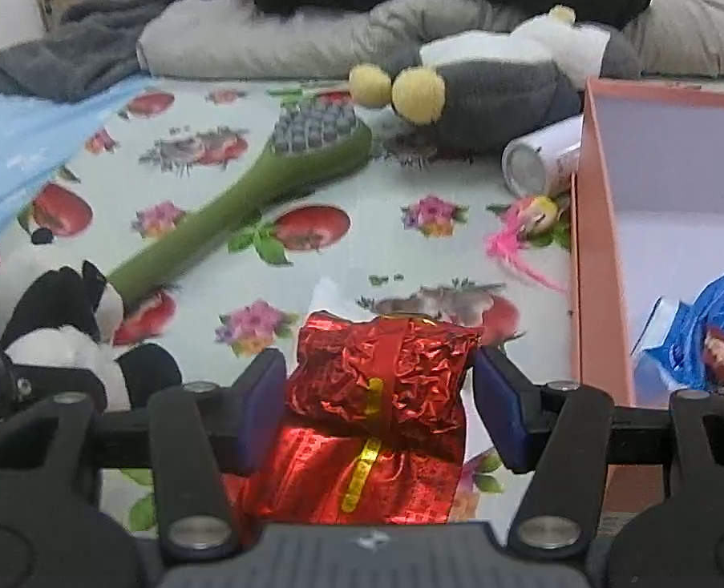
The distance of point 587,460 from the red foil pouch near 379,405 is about 7.1 centimetres.
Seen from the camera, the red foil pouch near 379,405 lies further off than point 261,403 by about 3.0 centimetres.
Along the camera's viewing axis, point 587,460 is 7.3 centimetres out.
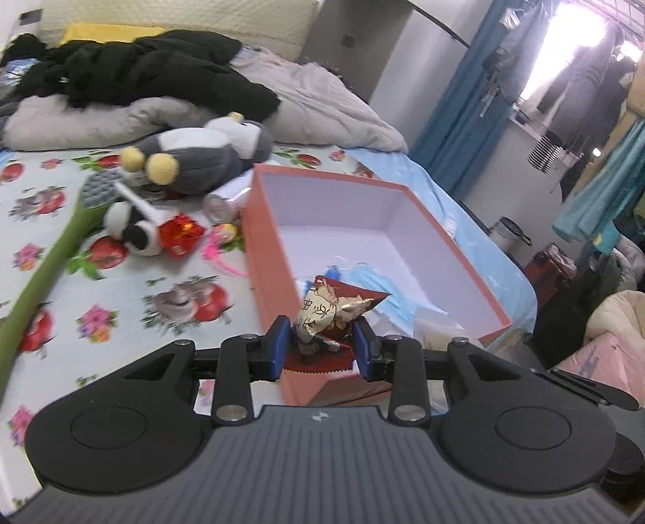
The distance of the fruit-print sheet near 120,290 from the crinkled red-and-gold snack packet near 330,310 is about 33.0 centimetres.
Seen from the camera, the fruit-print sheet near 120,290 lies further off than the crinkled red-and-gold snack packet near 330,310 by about 18.7 centimetres.
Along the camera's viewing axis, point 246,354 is 9.1 centimetres out.
